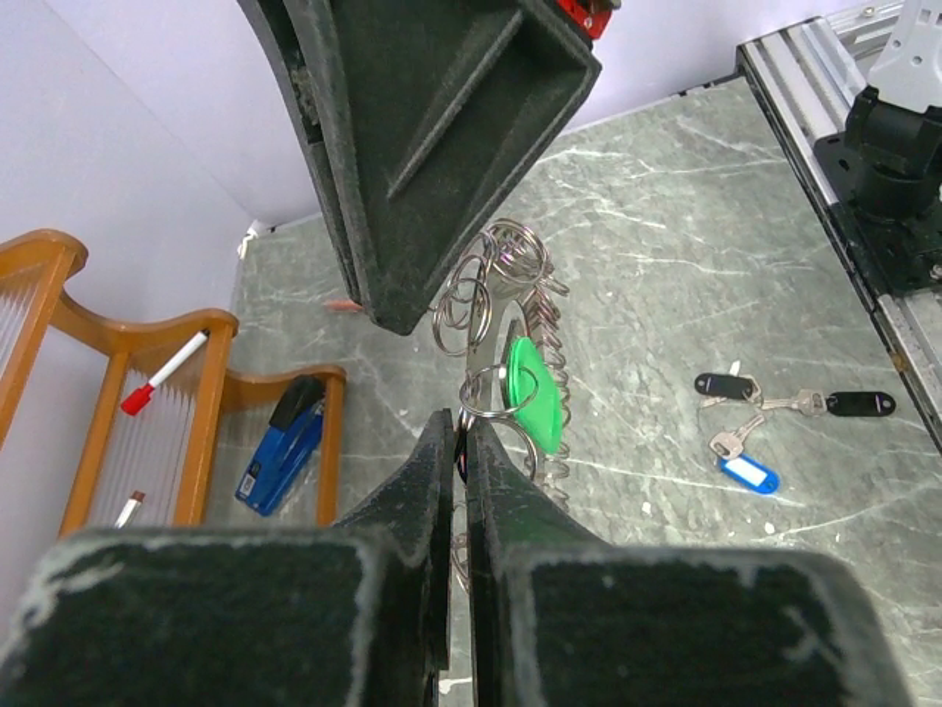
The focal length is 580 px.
Looking at this image, is the blue stapler seen at column 296, row 423 too wide for a gripper whose fingers open to 3 cm?
Answer:
yes
From the viewpoint of the camera, is the green key seen at column 540, row 416 to the right or left of the blue stapler seen at column 296, row 423?
Answer:
right
compared to the green key seen at column 540, row 416, is the blue stapler seen at column 296, row 423 closer to or farther from the camera?
Answer:
farther
